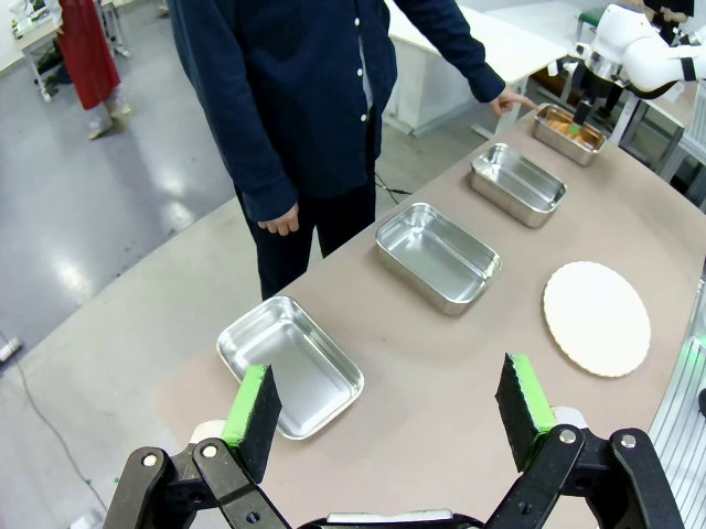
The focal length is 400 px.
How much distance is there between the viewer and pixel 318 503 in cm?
45.5

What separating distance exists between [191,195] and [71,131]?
1.736 metres

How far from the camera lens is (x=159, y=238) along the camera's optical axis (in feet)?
5.996

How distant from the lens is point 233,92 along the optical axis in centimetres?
50.0

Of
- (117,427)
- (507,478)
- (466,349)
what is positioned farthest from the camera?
(117,427)

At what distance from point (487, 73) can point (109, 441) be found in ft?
5.688

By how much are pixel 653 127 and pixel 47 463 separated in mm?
4533

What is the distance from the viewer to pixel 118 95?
2339 millimetres

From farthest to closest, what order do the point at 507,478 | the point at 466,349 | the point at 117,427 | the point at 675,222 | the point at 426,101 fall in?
the point at 426,101 > the point at 117,427 > the point at 675,222 > the point at 466,349 > the point at 507,478

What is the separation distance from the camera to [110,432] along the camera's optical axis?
129.0cm

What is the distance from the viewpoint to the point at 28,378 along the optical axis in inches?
54.19

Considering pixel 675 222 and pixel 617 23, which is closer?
pixel 617 23

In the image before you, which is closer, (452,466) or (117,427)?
(452,466)

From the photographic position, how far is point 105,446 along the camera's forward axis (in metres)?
1.253

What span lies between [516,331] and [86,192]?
253.2 cm

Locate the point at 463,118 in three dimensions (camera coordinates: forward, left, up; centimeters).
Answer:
(244.4, -68.6, 110.8)

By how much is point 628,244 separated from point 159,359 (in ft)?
5.411

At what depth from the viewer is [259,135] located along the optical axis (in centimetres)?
56.0

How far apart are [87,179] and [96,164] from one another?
14.8 cm

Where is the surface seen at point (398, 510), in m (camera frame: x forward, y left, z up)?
(0.451, -0.048, -0.289)

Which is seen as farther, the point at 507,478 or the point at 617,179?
the point at 617,179

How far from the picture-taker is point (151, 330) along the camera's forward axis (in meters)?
1.562

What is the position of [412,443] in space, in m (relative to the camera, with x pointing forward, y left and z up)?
(0.506, -0.069, -0.215)
